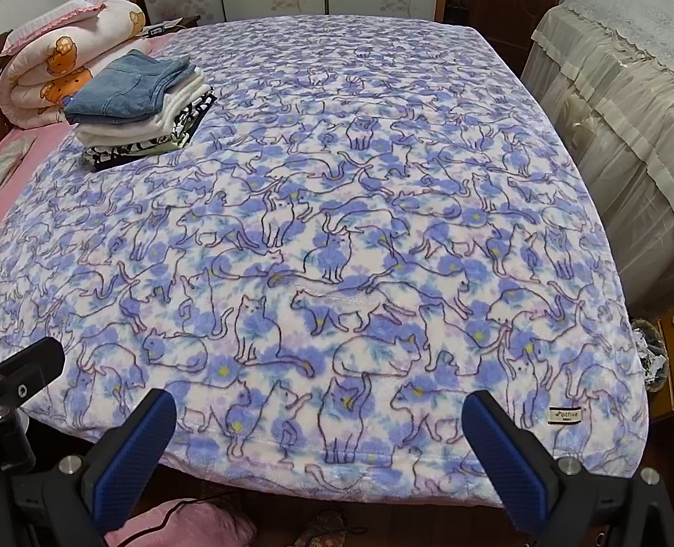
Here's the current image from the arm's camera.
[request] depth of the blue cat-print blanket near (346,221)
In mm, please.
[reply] around 555 millimeters
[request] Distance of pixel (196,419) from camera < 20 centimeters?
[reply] no
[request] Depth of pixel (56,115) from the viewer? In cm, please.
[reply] around 90.2 centimeters
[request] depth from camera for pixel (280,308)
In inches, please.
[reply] around 18.4 inches
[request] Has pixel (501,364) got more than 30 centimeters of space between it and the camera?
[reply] yes
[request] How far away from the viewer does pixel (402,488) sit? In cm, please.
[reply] around 34.6 centimeters
